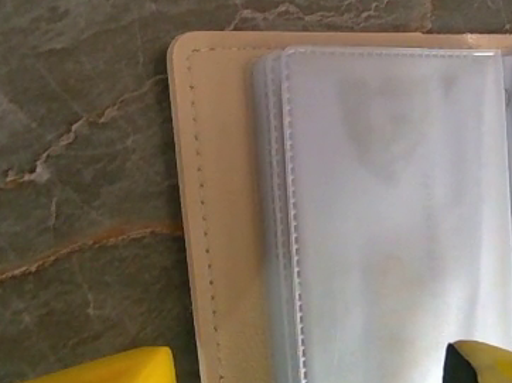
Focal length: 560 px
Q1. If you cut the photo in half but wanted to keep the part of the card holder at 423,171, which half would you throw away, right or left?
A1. left

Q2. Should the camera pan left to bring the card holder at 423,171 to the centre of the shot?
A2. no

